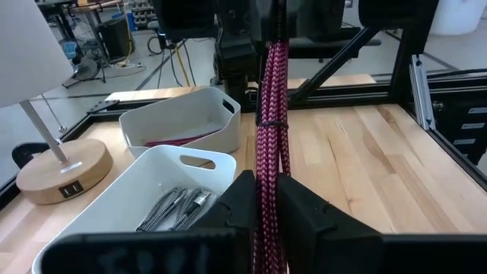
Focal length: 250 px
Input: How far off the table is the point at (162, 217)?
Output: Its height is 1.5 cm.
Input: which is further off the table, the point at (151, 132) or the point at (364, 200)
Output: The point at (151, 132) is higher.
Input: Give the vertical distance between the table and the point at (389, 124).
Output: It's 0.0 cm up.
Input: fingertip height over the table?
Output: The drop is 20.0 cm.
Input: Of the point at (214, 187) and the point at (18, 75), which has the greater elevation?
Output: The point at (18, 75) is higher.
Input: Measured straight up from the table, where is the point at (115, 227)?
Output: Its height is 3.4 cm.
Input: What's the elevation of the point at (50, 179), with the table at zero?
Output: It's 3.3 cm up.
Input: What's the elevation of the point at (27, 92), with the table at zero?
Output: It's 17.7 cm up.
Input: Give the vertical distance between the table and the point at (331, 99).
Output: It's 1.7 cm up.
